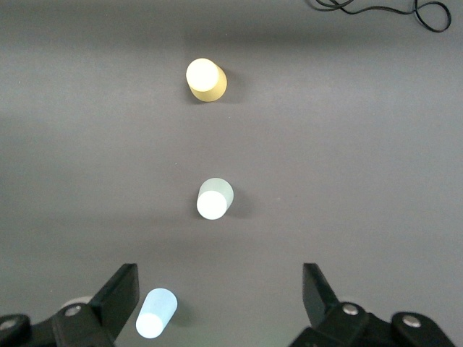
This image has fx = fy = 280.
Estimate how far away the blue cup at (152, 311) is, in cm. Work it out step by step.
Physical span ~ 6.7 cm
Endpoints: (142, 305), (169, 321)
Span in pixels = sqrt((169 - 142)**2 + (321 - 305)**2) = 31 px
Distance = focal length * physical span / span in pixels = 280 * 6.7 / 31 = 60.5 cm
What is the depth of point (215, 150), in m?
0.595
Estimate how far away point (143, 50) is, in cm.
56.9
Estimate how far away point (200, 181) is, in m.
0.607
